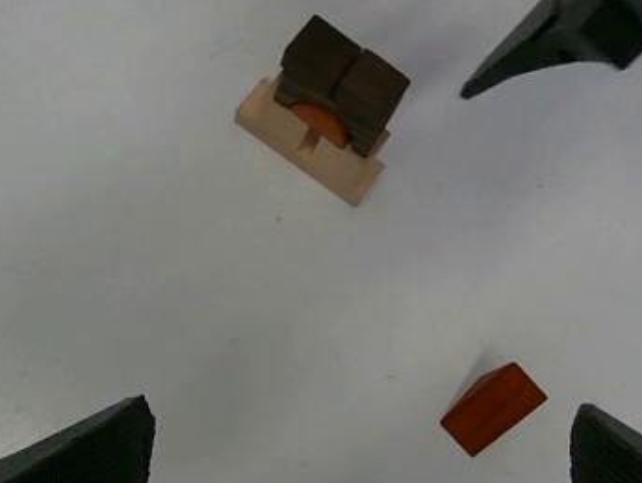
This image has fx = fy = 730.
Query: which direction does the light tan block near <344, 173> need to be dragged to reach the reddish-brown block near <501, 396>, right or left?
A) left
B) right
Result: B
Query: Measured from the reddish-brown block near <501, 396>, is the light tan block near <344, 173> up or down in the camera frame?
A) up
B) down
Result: A
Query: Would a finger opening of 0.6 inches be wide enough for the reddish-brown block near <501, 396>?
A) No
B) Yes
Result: A
